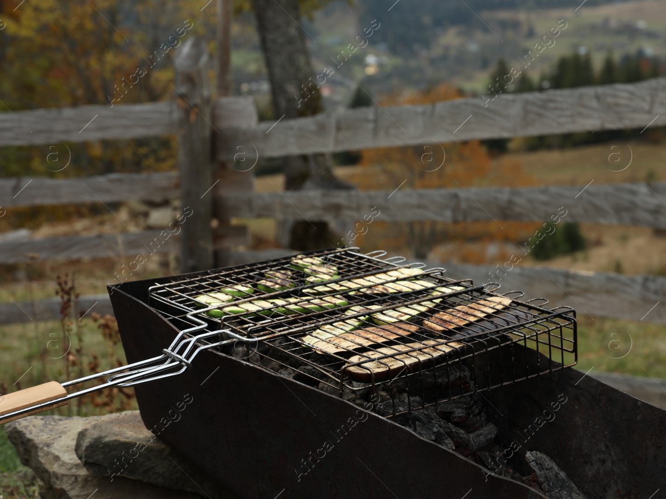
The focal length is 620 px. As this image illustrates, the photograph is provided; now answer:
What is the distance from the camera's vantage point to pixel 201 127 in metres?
4.97

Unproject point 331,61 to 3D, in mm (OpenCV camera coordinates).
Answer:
(-16, -1639, 5406)

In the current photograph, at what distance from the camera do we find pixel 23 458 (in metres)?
2.94

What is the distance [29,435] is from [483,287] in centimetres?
220

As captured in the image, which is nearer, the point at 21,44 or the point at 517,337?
the point at 517,337

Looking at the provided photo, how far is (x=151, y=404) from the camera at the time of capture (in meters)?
2.52

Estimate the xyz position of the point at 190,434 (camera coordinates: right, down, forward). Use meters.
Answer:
(-0.53, 0.69, 2.32)

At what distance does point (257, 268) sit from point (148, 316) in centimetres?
66

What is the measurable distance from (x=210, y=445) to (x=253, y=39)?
1261cm

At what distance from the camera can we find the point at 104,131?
5.11 meters

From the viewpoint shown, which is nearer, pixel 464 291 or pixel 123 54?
pixel 464 291

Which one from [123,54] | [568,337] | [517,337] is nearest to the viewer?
[517,337]

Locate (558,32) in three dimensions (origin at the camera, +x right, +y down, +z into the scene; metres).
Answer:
(1.76, -1.69, 4.82)

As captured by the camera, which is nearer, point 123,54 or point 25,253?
point 25,253

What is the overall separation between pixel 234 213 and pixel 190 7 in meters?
9.71

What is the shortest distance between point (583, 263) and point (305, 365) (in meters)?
13.8

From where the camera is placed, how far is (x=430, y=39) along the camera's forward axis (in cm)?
2022

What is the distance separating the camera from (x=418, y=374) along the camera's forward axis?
78.9 inches

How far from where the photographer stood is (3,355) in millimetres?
5818

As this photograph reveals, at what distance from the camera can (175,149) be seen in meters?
13.8

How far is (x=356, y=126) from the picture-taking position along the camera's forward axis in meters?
4.48

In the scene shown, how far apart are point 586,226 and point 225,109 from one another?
1425 cm

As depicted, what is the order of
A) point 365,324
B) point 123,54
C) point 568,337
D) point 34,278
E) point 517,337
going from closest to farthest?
point 365,324, point 517,337, point 568,337, point 34,278, point 123,54
